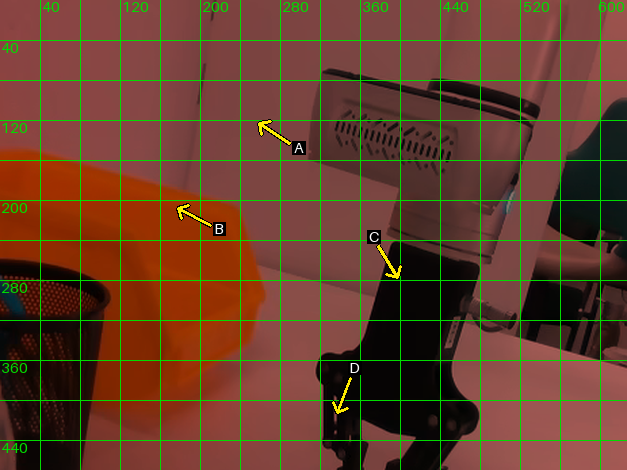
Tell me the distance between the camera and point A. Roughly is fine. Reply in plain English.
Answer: The depth at point A is 0.93m.
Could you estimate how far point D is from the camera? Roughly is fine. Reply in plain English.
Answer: Along the camera's viewing axis, point D is 0.43m out.
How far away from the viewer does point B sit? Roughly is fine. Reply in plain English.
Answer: The range from the camera to point B is 0.61m.
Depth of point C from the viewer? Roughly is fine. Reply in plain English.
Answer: The image puts point C at a depth of 0.39m.
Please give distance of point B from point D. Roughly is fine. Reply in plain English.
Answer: Point B and point D sit about 0.24m from each other.
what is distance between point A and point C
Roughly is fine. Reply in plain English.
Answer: The estimated distance from point C to point A is 0.56m.
